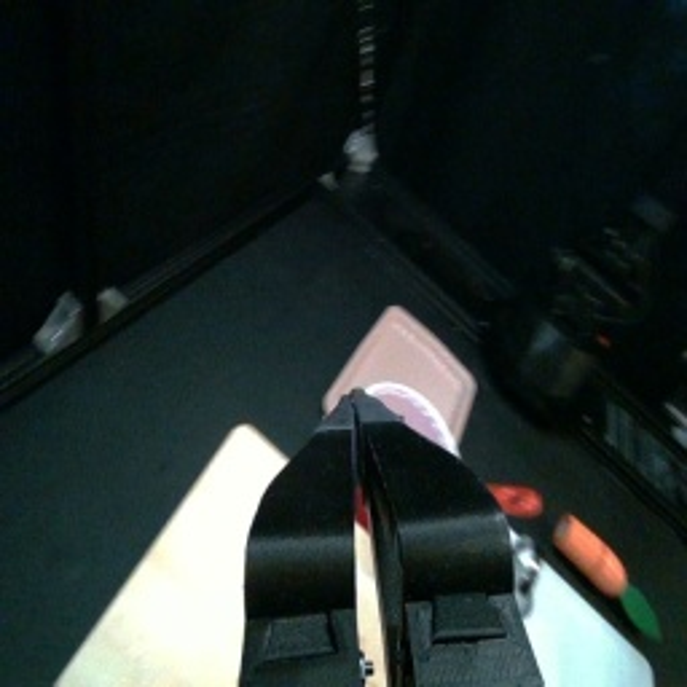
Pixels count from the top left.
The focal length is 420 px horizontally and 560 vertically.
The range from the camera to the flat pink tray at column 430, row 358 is 58.6 cm.
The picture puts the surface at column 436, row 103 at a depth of 72.2 cm.
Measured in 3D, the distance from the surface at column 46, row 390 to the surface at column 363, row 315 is 36.3 cm.
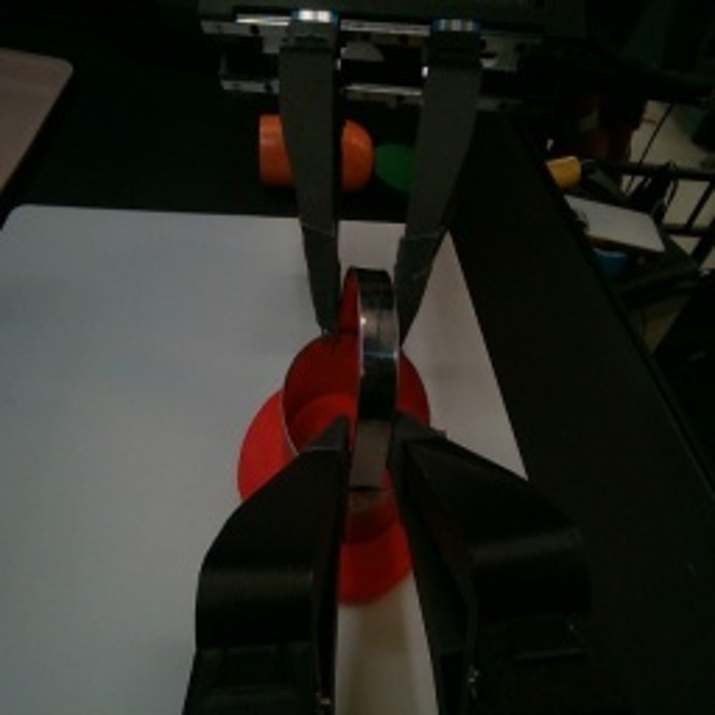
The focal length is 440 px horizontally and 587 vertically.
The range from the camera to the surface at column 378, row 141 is 37.9 cm.
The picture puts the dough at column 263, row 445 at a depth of 19.5 cm.
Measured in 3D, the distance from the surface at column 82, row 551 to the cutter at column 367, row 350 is 13.8 cm.
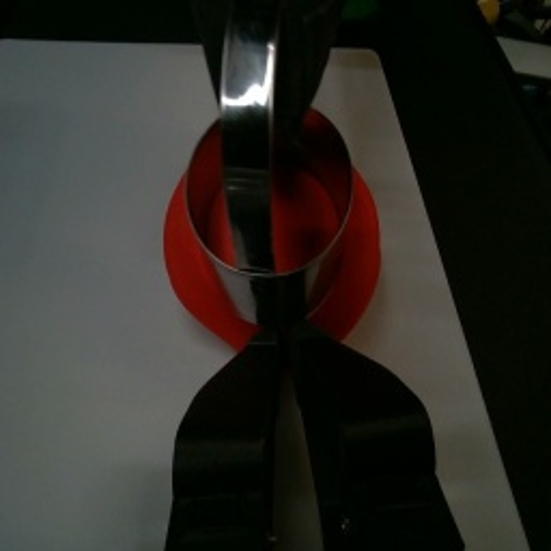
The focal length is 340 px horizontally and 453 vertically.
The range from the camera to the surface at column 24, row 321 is 16.7 cm.
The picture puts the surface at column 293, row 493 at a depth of 14.0 cm.
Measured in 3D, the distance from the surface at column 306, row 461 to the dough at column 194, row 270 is 7.8 cm.
